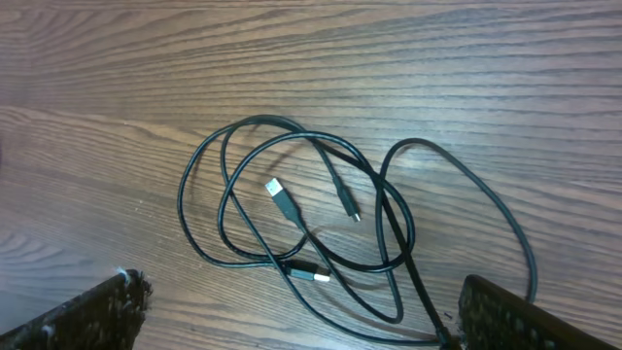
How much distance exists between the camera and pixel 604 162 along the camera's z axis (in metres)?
0.21

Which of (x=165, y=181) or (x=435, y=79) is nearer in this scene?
(x=435, y=79)

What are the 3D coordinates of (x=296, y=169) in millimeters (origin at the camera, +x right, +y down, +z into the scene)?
(-10, -3, 282)

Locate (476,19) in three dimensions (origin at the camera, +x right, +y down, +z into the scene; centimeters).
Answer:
(12.7, -11.6, 23.6)

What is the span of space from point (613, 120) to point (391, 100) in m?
0.15

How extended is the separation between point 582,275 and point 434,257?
9.5 cm

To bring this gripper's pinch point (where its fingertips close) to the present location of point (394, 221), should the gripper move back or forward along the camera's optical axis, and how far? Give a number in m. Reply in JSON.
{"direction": "forward", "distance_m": 0.156}

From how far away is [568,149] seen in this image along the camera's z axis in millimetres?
218

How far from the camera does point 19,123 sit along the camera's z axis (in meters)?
0.40

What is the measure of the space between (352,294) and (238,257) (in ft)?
0.37

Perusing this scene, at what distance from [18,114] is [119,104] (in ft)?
0.56

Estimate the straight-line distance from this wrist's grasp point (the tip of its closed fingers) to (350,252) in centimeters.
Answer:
17.8

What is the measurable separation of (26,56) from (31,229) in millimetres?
220

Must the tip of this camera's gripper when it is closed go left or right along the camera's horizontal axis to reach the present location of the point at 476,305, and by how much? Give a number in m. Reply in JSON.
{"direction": "right", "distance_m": 0.047}

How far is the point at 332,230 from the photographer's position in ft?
0.89

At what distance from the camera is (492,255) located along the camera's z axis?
0.23 meters

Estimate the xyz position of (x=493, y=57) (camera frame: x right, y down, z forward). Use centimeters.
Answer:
(13.7, -8.6, 23.2)

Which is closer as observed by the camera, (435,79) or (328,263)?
(435,79)

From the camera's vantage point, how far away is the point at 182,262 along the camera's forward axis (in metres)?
0.32

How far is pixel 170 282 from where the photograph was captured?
0.33 m

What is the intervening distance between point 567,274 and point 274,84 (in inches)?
10.62

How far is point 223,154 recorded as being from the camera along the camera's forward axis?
0.30 meters

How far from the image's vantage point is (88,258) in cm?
36.3

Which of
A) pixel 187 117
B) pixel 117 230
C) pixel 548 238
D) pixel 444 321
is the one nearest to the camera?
pixel 548 238

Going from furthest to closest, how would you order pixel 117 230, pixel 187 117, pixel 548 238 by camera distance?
pixel 117 230
pixel 187 117
pixel 548 238

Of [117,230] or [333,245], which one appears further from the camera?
[117,230]

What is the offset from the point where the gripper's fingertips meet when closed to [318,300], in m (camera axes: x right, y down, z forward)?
(0.009, 0.077, 0.180)
